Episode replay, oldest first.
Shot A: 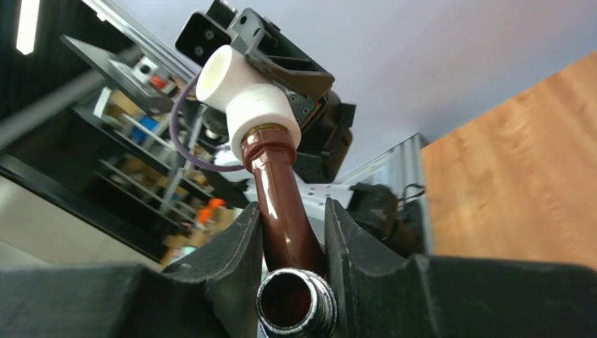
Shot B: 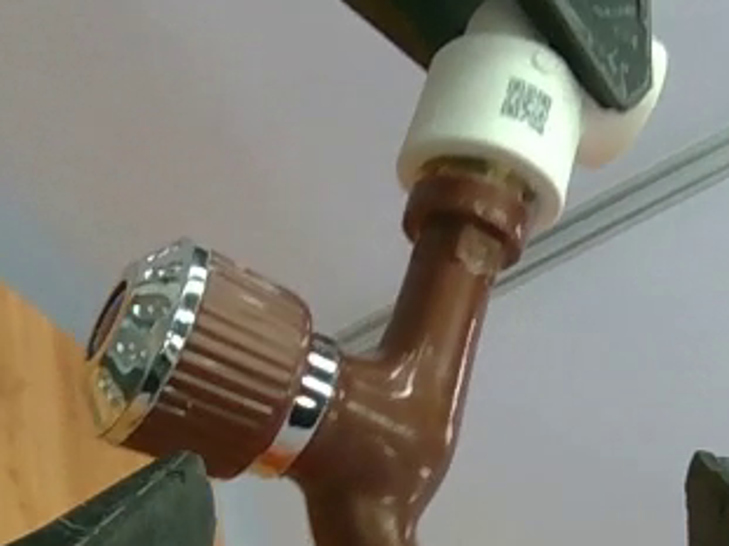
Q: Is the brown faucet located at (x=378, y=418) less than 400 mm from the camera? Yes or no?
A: Yes.
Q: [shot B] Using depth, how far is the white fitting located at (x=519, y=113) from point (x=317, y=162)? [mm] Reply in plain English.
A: Going straight from the white fitting located at (x=519, y=113) to point (x=317, y=162) covers 635 mm.
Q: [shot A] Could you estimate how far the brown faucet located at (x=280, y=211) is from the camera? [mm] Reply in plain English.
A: The picture puts the brown faucet located at (x=280, y=211) at a depth of 121 mm.
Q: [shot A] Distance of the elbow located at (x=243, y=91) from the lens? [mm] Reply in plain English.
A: Judging by eye, the elbow located at (x=243, y=91) is 155 mm from the camera.
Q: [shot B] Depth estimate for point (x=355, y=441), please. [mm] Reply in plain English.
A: The camera depth at point (x=355, y=441) is 180 mm.
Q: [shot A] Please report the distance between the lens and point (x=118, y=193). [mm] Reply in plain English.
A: The camera depth at point (x=118, y=193) is 3873 mm.
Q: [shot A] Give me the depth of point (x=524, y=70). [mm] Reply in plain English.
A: The distance from the camera to point (x=524, y=70) is 565 mm.
